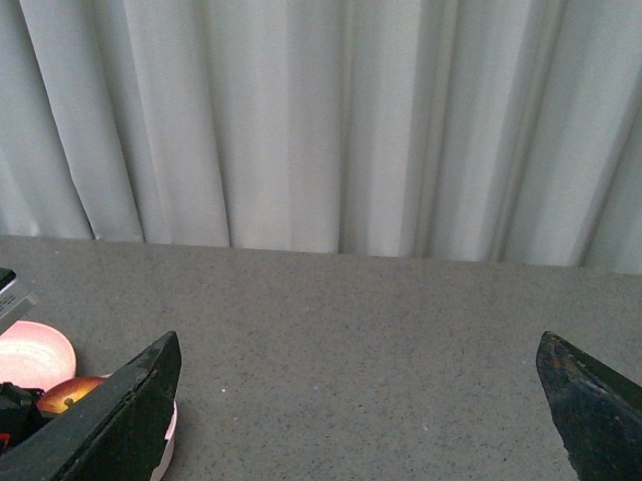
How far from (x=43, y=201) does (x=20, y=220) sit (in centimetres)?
7.5

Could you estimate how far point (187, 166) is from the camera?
0.63 m

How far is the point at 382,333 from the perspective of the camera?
52.5 centimetres

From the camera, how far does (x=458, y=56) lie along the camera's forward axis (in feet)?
1.88

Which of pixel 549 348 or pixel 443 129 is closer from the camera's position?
pixel 549 348

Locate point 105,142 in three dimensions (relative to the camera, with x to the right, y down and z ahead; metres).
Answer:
(-0.308, -0.140, 0.616)

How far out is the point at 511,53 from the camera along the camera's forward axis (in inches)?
21.38

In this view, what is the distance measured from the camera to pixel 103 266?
0.65m

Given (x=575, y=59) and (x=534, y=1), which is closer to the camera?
(x=534, y=1)

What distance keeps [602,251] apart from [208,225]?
619 mm

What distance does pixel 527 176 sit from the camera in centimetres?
65.4

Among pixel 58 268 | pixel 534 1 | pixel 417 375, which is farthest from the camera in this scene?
pixel 58 268

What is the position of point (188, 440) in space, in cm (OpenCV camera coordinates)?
(-12.5, 18.8, 40.4)

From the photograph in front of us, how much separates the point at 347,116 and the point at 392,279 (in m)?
0.24

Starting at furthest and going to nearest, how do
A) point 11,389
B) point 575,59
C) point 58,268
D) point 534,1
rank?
1. point 58,268
2. point 575,59
3. point 534,1
4. point 11,389

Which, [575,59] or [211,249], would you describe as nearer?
[575,59]

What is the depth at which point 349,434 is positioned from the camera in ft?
1.34

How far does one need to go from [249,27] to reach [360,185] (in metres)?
0.26

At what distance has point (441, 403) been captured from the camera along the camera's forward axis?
439 millimetres

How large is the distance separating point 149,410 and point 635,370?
1.840ft

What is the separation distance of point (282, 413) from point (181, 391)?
0.11 meters

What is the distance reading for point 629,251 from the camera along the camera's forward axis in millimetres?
649

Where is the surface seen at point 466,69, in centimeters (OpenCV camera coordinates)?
(19.2, -22.6, 57.7)
